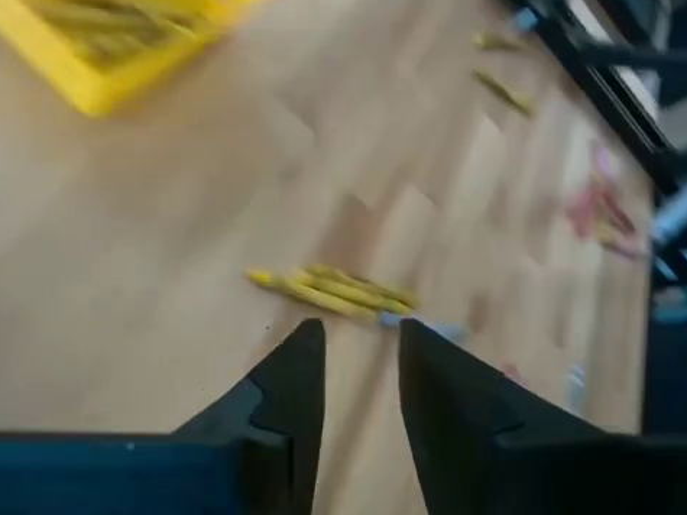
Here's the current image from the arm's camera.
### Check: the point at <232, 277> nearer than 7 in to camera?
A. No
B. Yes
A

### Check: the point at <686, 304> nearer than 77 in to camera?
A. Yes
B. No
A

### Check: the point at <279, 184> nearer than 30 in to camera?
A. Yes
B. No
A

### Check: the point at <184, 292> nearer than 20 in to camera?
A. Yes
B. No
A

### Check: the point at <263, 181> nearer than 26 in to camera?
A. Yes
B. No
A

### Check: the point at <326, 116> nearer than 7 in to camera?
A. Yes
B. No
B

